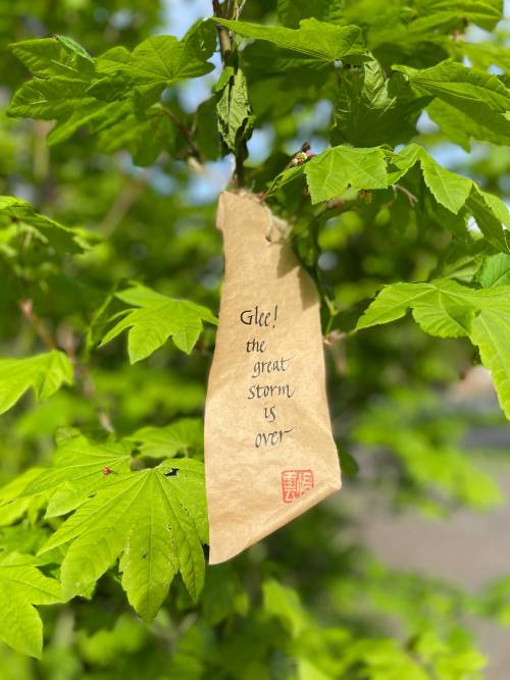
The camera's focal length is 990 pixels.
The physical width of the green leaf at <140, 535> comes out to 8.0 centimetres.
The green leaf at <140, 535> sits 48.1 centimetres from the camera.
